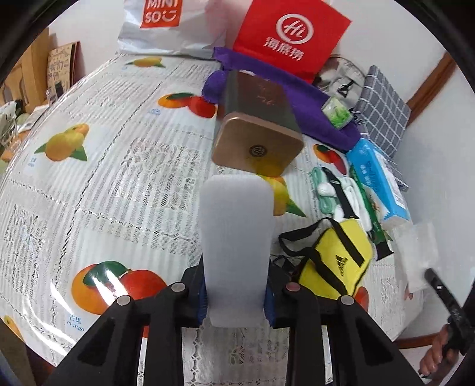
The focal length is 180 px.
<question>If the wrist turned the camera away from the blue tissue pack, would it be turning left or right?
A. left
B. right</question>
<answer>A. left</answer>
<question>If the photo is rotated 180 degrees, on which side of the white sponge block @ column 236, row 221 does the blue tissue pack appear, right or left?
A. right
B. left</question>
<answer>B. left</answer>
